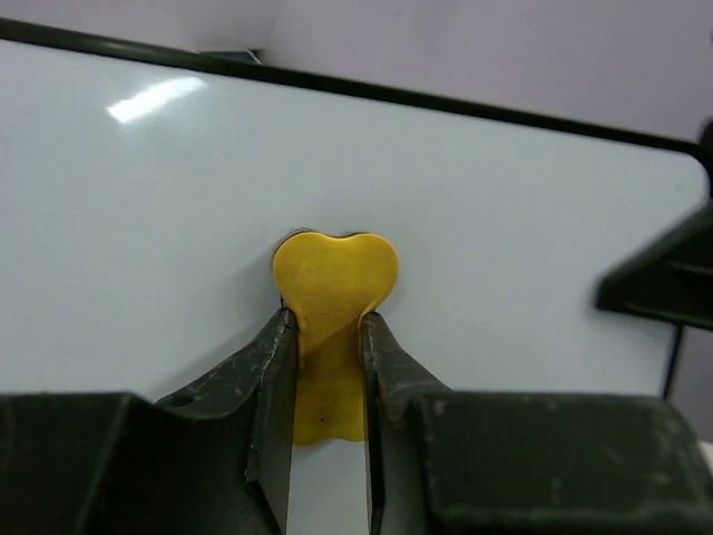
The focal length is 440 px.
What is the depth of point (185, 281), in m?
0.141
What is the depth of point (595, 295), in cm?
18.0
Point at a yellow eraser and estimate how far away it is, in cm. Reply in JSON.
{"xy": [330, 279], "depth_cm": 13.4}
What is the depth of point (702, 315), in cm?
18.7
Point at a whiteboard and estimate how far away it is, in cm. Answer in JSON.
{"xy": [154, 183], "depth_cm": 12.9}
